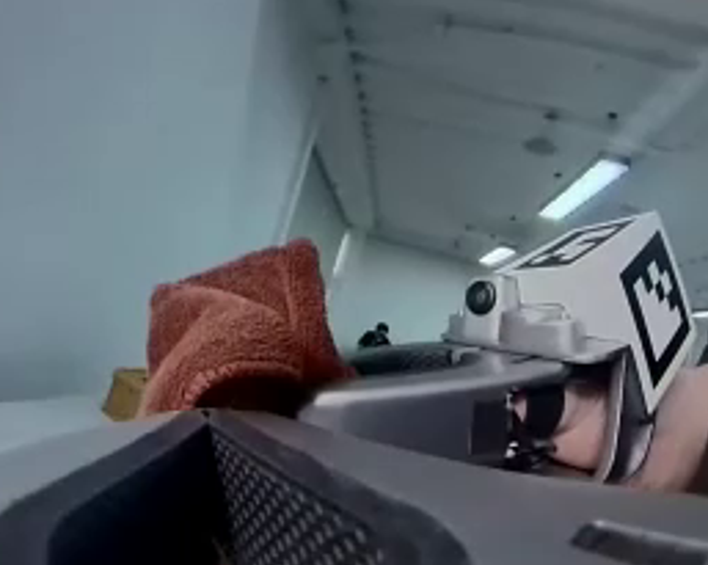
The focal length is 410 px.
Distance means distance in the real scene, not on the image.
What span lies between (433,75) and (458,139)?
2.457 ft

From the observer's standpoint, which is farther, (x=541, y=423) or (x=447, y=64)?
(x=447, y=64)

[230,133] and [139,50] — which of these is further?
[230,133]

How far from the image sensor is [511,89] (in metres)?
2.298

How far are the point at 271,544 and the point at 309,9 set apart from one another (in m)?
2.069

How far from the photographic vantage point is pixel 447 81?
235.8 centimetres

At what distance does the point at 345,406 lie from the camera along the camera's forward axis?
0.133 m

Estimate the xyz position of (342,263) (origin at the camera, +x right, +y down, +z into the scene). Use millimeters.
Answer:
(-118, -216, 4837)

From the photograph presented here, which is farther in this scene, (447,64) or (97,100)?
(447,64)

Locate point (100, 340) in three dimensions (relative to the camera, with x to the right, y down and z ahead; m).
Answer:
(-0.661, 0.179, 0.979)

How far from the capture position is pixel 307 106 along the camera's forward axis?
212.9 centimetres

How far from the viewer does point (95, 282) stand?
2.931 feet

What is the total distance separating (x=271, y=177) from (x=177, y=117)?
2.840ft

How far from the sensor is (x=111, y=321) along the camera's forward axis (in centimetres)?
100.5

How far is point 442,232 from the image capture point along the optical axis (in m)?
4.824

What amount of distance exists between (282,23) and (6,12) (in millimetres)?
1298

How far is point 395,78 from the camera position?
2442 millimetres

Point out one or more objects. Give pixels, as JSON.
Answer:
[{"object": "cloth", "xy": [246, 326]}]
